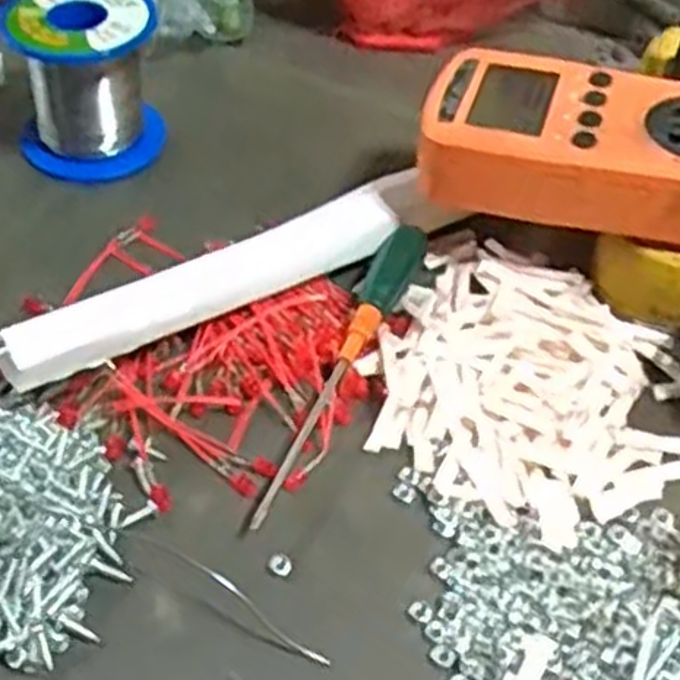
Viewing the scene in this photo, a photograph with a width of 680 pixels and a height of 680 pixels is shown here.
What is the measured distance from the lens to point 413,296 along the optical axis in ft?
1.31

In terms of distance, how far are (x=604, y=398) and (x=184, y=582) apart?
164 millimetres

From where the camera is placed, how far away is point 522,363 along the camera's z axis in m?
0.38

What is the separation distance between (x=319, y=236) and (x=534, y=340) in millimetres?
91

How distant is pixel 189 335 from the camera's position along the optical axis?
14.49 inches

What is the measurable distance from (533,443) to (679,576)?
0.207 feet

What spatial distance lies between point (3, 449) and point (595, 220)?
22.6 centimetres

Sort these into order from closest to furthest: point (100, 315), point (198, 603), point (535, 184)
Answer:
point (198, 603) → point (100, 315) → point (535, 184)

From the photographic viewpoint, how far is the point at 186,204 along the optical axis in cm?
43.1

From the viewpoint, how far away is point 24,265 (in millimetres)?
399

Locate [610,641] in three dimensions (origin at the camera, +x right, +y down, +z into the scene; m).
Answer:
(0.080, 0.090, 0.306)

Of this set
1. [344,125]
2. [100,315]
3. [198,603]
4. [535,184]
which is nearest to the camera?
[198,603]

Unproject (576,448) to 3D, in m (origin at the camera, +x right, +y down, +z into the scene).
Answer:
(0.082, 0.038, 0.357)

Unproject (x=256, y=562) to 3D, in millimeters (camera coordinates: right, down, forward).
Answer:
(-27, 71, 320)

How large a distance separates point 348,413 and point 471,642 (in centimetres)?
9.3

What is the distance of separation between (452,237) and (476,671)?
0.639 feet

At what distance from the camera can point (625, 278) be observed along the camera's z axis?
394mm

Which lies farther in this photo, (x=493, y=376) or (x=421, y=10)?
(x=421, y=10)

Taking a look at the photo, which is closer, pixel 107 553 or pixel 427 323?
pixel 107 553

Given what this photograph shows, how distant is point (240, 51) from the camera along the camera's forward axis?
53.1 centimetres

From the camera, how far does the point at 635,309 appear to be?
15.52 inches

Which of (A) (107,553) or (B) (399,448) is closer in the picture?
(A) (107,553)

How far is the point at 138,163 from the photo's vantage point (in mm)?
456
